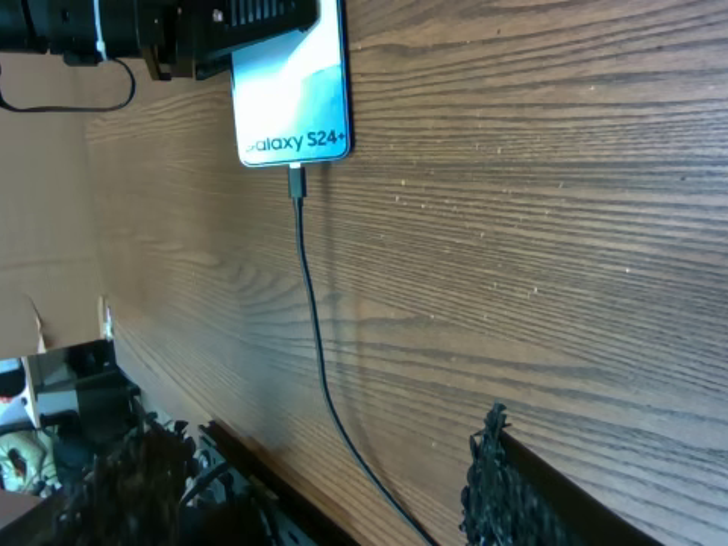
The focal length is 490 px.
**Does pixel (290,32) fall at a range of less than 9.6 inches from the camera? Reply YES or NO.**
NO.

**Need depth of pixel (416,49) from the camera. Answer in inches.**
Approximately 10.5 inches.

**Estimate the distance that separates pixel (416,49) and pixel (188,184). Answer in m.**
Straight line: 0.325 meters.

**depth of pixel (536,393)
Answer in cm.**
About 25.3 centimeters.

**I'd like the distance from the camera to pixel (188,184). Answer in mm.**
Approximately 511 millimeters.

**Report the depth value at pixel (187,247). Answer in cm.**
It's roughly 54.3 centimeters from the lens.

